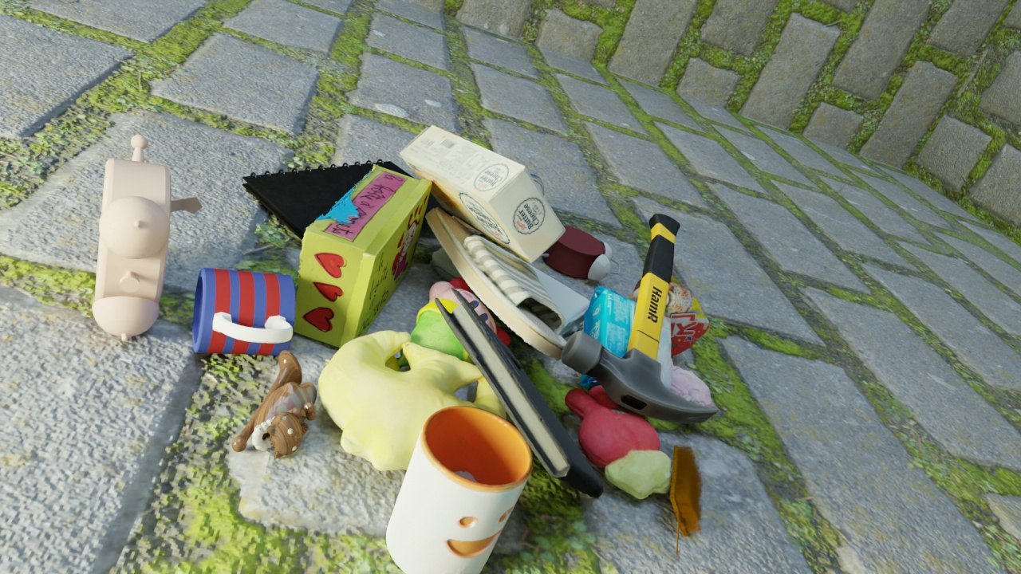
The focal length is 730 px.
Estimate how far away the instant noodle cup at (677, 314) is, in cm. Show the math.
Endpoints: (639, 280), (689, 348)
Physical size ≈ 11.1 cm
Size in the image = sqrt((689 - 639)^2 + (348 - 280)^2) = 84 px
Depth = focal length * physical size / size in the image = 730 * 11.1 / 84 = 96.5 cm
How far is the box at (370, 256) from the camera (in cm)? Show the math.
Endpoints: (383, 167), (327, 344)
Physical size ≈ 19.9 cm
Size in the image = sqrt((383 - 327)^2 + (344 - 167)^2) = 186 px
Depth = focal length * physical size / size in the image = 730 * 19.9 / 186 = 78.1 cm
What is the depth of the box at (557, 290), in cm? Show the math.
Endpoints: (436, 250), (583, 319)
Physical size ≈ 20.1 cm
Size in the image = sqrt((583 - 436)^2 + (319 - 250)^2) = 162 px
Depth = focal length * physical size / size in the image = 730 * 20.1 / 162 = 90.6 cm
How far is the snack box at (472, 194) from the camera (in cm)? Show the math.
Endpoints: (411, 140), (560, 237)
Physical size ≈ 20.5 cm
Size in the image = sqrt((560 - 411)^2 + (237 - 140)^2) = 178 px
Depth = focal length * physical size / size in the image = 730 * 20.5 / 178 = 84.1 cm
